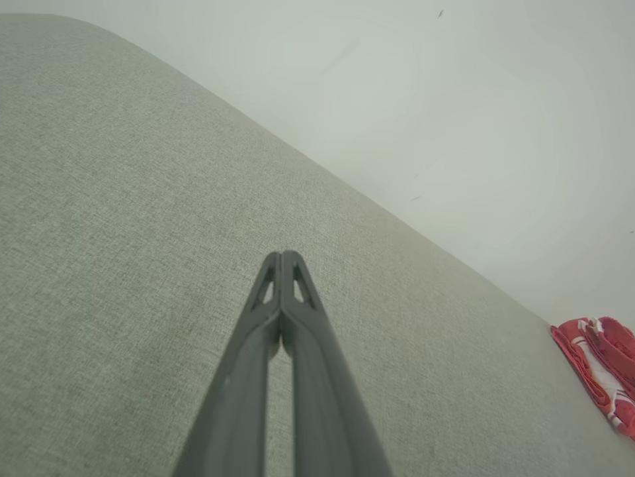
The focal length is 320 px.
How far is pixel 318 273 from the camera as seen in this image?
262 mm

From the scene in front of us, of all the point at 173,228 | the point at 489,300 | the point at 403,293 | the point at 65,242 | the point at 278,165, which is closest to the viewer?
the point at 65,242

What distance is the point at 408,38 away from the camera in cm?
52.9

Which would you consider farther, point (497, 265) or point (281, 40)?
point (497, 265)

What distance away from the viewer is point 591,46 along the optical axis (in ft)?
1.723

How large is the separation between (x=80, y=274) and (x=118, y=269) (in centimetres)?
1.9

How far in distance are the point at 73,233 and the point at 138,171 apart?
7.4cm

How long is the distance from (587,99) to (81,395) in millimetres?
761

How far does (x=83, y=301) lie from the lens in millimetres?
146

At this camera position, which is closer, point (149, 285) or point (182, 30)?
point (149, 285)

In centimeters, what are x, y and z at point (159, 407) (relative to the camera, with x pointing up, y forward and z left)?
(-8.0, 13.9, 7.4)

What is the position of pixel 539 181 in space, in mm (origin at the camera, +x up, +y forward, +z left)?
(105, 648, -414)

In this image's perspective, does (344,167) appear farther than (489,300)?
Yes

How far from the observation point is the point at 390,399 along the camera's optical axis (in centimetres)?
22.4

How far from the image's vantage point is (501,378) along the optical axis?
332mm

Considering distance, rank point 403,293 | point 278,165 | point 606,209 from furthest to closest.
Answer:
1. point 606,209
2. point 278,165
3. point 403,293

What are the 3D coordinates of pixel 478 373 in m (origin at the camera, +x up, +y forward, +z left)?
(-0.127, 0.311, -0.150)

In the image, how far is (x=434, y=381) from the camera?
265 mm

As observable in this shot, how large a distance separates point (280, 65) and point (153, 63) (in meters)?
0.236

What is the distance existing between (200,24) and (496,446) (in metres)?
0.675

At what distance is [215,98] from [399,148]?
354 mm

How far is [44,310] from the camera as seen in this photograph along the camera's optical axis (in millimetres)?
133

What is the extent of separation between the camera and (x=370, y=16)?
1.690 ft
